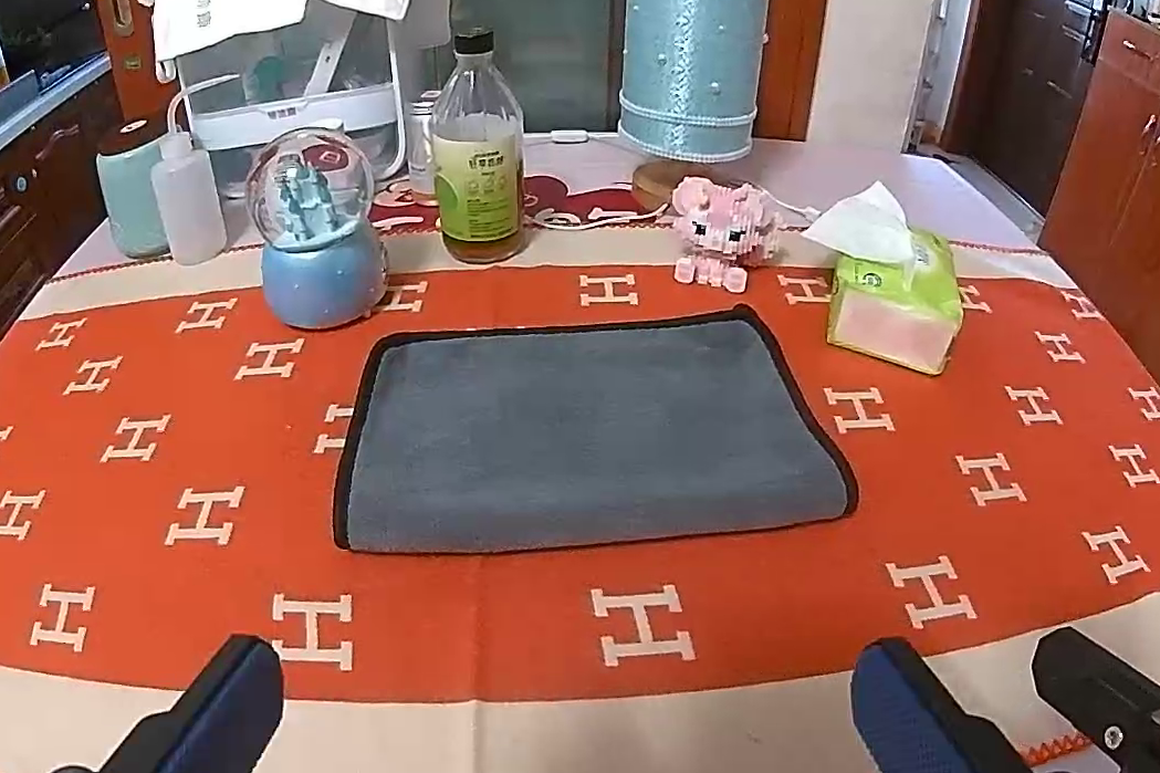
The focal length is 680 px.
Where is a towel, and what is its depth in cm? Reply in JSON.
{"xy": [587, 431], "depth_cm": 42.2}
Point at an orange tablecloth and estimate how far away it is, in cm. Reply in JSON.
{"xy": [12, 520], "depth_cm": 37.3}
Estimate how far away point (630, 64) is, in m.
0.553
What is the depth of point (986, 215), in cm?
69.7
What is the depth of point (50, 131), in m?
1.300
